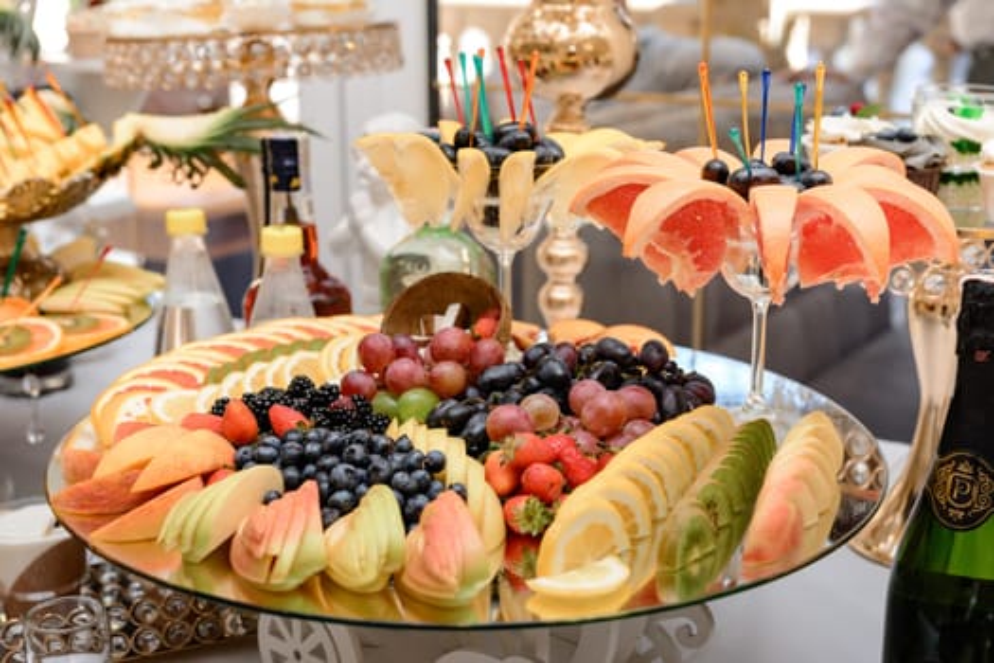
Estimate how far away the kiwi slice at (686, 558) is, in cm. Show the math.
Edge pixels: (692, 501), (676, 602)
Physical size ≈ 6.0 cm
Size in the image = √((692 − 676)² + (602 − 501)²) = 102 px
Focal length ≈ 1200 px
Distance = focal length × physical size / size in the image = 1200 × 6.0 / 102 = 70.6 cm
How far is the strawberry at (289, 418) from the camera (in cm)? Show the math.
Edge pixels: (269, 421), (310, 421)
Physical size ≈ 2.9 cm
Size in the image = 310 − 269 = 41 px
Distance = focal length × physical size / size in the image = 1200 × 2.9 / 41 = 84.9 cm
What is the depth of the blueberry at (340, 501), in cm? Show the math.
Edge pixels: (326, 501), (358, 501)
Physical size ≈ 1.9 cm
Size in the image = 358 − 326 = 32 px
Distance = focal length × physical size / size in the image = 1200 × 1.9 / 32 = 71.2 cm
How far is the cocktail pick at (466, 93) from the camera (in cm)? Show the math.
Edge pixels: (462, 52), (468, 124)
Physical size ≈ 6.5 cm
Size in the image = √((468 − 462)² + (124 − 52)²) = 72 px
Distance = focal length × physical size / size in the image = 1200 × 6.5 / 72 = 108.3 cm
